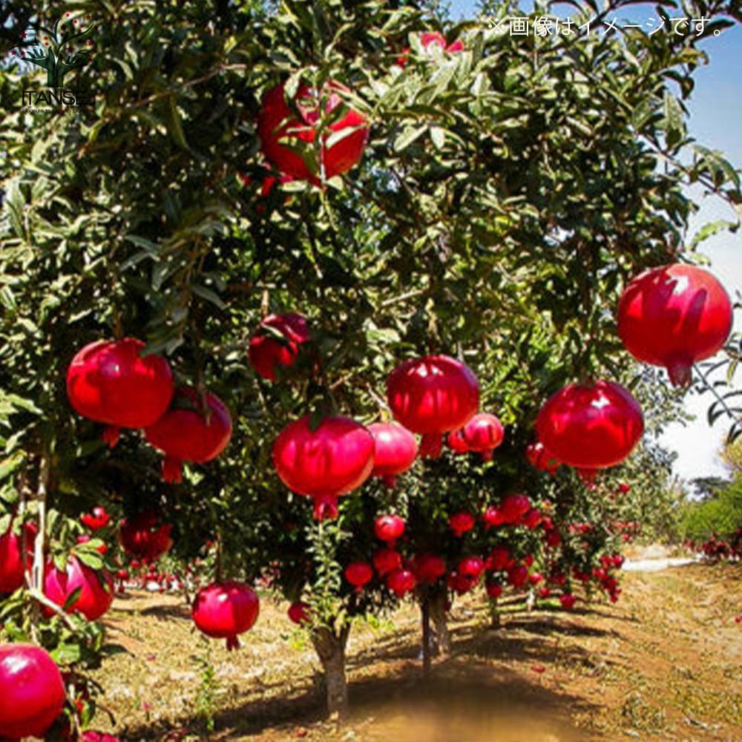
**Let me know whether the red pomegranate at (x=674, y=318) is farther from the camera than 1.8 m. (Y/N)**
N

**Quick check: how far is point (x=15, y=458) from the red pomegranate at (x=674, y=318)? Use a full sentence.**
The vector from point (x=15, y=458) to the red pomegranate at (x=674, y=318) has a length of 0.74 m.

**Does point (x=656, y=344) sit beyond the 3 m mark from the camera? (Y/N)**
N

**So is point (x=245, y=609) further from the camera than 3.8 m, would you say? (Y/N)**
N

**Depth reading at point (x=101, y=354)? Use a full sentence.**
The depth of point (x=101, y=354) is 1.23 m.

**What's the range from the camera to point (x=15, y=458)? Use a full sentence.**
Looking through the camera, point (x=15, y=458) is about 1.37 m away.

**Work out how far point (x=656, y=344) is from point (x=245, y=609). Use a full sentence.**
Between point (x=656, y=344) and point (x=245, y=609), the distance is 0.77 m.

